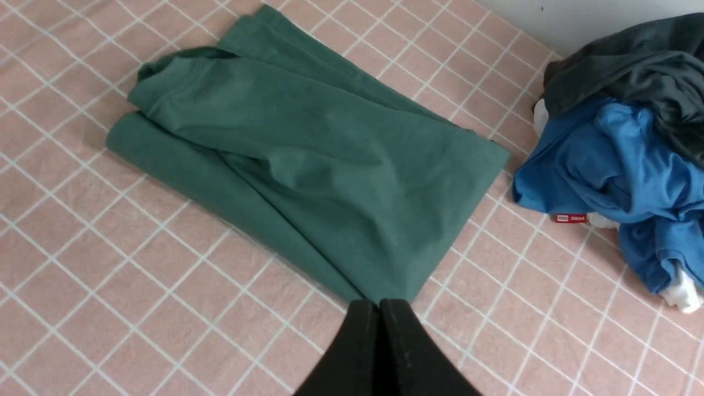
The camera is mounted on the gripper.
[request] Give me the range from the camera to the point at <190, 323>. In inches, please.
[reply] It's 16.8 in away.
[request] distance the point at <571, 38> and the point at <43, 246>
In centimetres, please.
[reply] 61.9 cm or so.
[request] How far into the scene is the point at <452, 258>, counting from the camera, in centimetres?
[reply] Depth: 49.1 cm.
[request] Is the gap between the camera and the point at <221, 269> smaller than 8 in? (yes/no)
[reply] no
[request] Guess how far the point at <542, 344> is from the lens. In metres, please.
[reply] Around 0.465 m.
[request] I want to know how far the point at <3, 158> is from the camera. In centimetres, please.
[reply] The depth is 47.3 cm.
